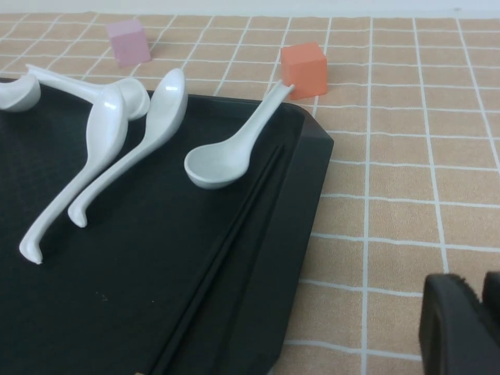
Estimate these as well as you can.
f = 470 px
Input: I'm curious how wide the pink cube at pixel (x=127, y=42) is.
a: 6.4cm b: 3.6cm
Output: b
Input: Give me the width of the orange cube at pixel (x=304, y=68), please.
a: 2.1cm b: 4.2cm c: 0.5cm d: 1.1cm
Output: b
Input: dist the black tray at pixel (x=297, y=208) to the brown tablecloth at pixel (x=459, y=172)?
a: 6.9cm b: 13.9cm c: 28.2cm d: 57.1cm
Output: b
